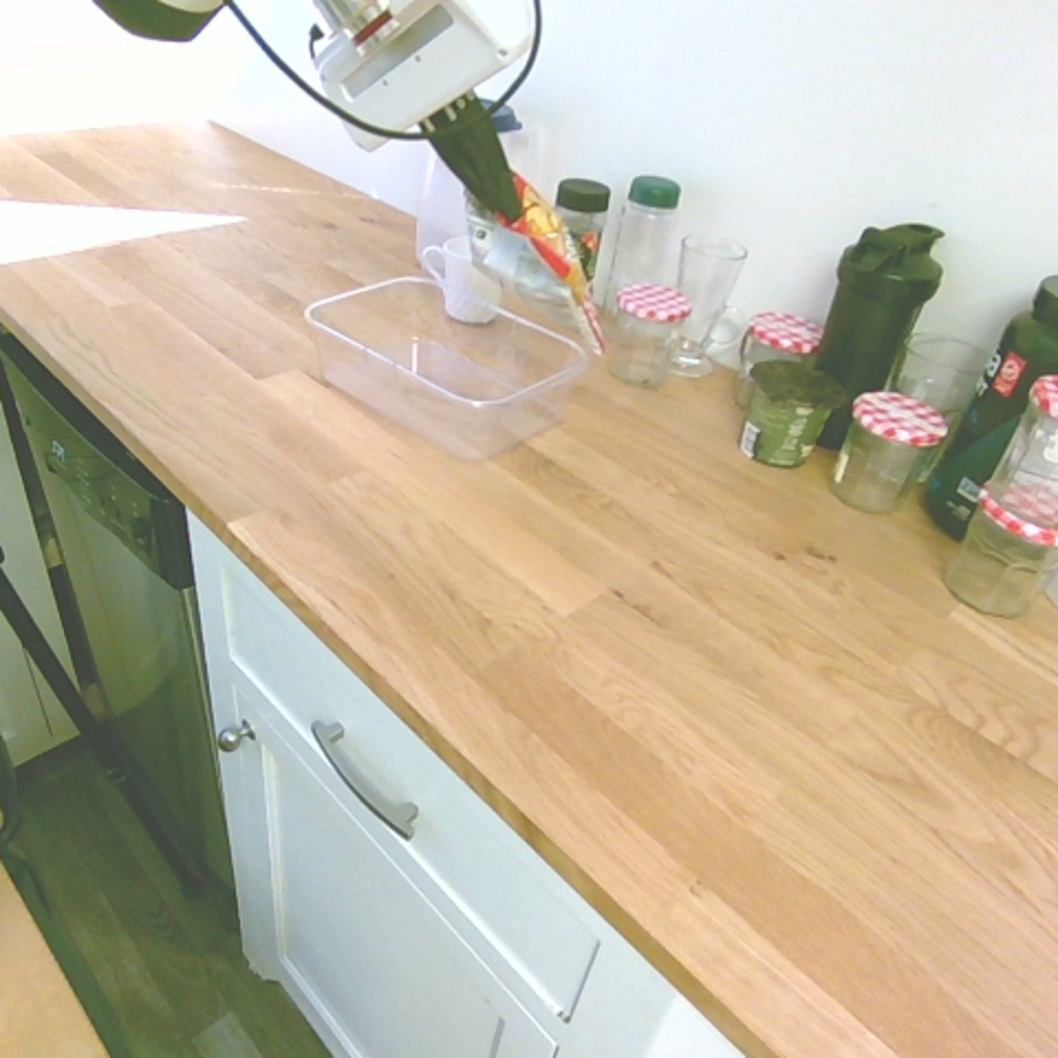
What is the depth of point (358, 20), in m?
0.589
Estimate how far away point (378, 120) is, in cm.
66.5
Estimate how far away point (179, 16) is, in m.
0.516
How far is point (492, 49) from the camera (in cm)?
55.1
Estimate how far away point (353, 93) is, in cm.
66.4
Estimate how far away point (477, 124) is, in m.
0.621
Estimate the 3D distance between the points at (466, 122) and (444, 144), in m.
0.034
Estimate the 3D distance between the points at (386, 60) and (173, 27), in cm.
15.7
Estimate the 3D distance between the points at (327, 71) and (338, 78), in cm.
1.1
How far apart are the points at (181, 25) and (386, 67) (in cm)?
15.3
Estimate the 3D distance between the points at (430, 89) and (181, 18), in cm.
17.0
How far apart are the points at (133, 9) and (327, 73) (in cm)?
18.8
